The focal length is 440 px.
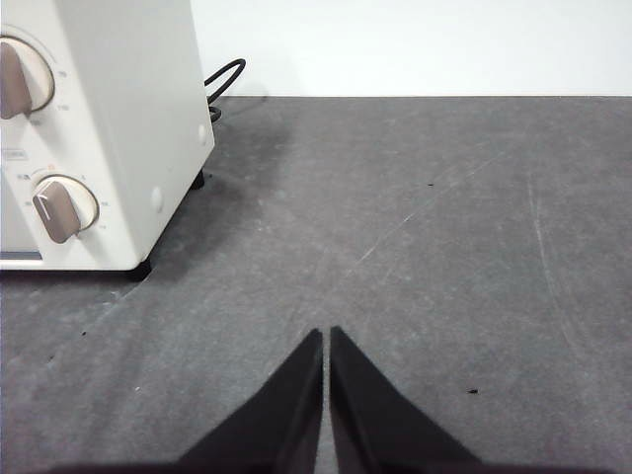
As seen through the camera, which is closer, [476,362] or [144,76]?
[476,362]

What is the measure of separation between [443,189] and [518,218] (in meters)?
0.077

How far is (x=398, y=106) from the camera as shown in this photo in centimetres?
64.3

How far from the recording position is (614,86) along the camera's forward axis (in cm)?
65.2

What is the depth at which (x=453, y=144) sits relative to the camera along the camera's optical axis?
523 millimetres

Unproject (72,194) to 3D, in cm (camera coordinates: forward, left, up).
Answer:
(26.0, 14.6, 2.4)

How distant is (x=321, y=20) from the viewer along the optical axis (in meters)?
0.626

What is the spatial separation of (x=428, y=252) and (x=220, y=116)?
39.1cm

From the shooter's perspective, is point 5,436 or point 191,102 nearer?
point 5,436

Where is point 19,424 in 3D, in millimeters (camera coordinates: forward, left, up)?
(231, 158, -98)

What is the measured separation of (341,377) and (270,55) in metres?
0.641

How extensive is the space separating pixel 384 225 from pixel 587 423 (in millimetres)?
204

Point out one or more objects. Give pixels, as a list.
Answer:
- black power cord (224, 84)

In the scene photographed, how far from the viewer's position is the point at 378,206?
16.14 inches

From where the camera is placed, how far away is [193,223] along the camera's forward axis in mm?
390

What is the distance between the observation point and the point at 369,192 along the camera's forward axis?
0.432m

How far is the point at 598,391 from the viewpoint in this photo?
242mm

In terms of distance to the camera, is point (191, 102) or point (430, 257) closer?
point (430, 257)
